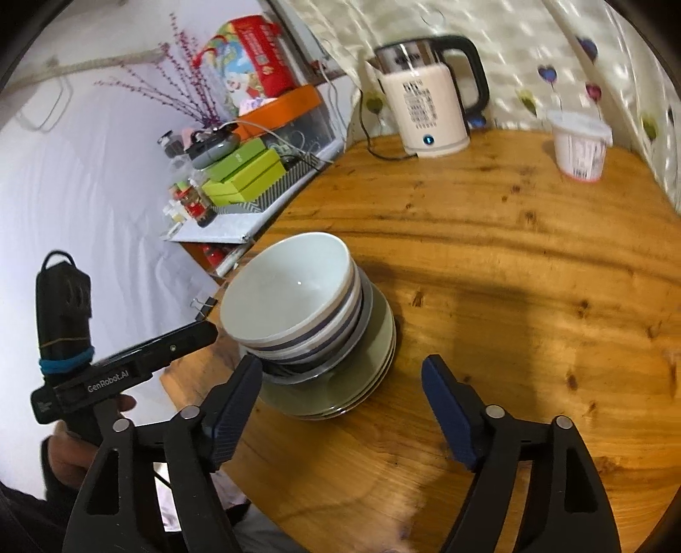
### How far does the surface at (394, 225) lie from the point of view of this shot, in inches?
13.5 inches.

### Please determine whether the surface at (167, 219) is closer to the camera than the surface at (480, 147). Write 1 for yes and 0 for no.
0

### What distance separates the surface at (358, 417) from the camera, in inches?
8.0 inches.

